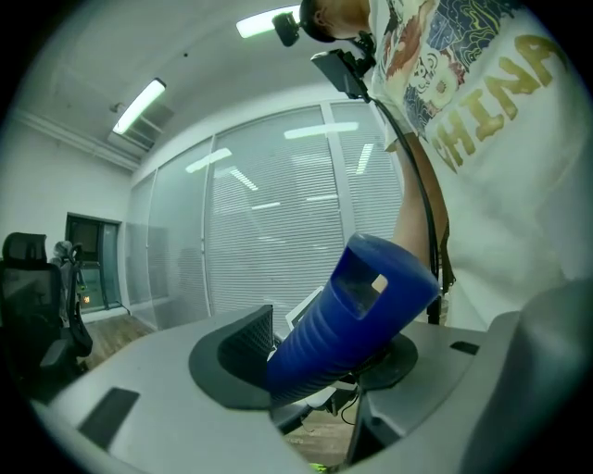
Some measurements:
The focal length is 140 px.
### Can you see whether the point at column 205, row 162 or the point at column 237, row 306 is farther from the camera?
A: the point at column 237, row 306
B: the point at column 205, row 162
B: the point at column 205, row 162

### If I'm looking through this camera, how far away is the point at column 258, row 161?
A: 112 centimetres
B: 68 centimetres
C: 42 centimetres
A: 112 centimetres

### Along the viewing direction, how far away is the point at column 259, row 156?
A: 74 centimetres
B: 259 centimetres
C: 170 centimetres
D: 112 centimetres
D: 112 centimetres

